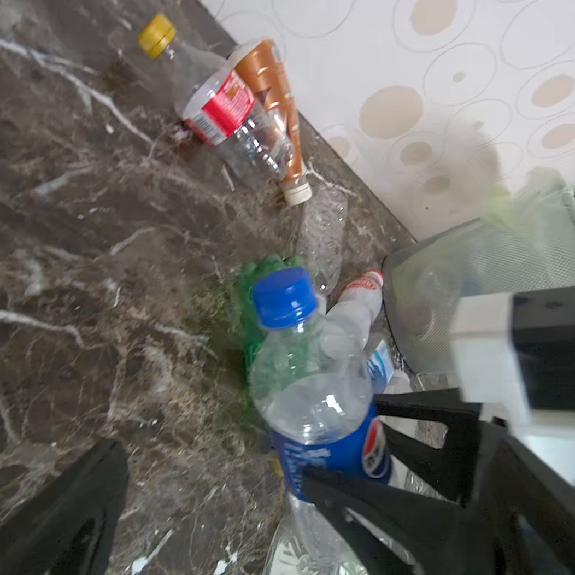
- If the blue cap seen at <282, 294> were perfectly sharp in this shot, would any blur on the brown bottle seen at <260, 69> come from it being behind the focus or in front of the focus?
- behind the focus
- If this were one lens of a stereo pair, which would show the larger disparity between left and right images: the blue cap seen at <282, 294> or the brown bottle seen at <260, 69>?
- the blue cap
